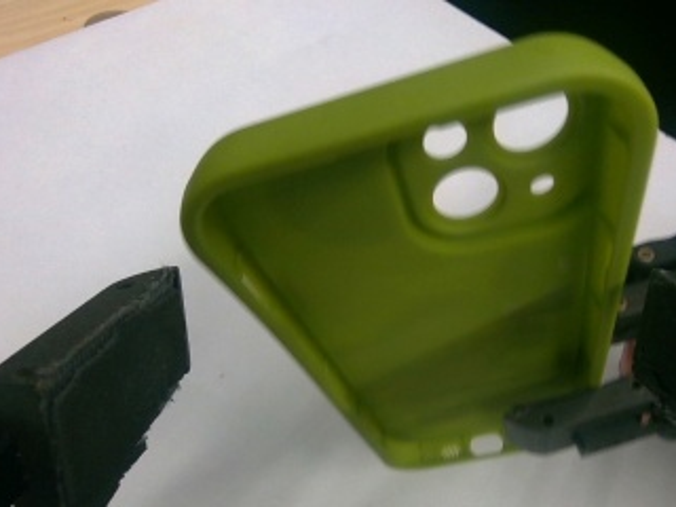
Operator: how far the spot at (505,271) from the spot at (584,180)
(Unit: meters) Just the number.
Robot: 0.027
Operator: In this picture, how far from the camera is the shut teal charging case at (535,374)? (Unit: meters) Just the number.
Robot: not visible
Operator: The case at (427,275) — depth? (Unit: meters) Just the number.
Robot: 0.109
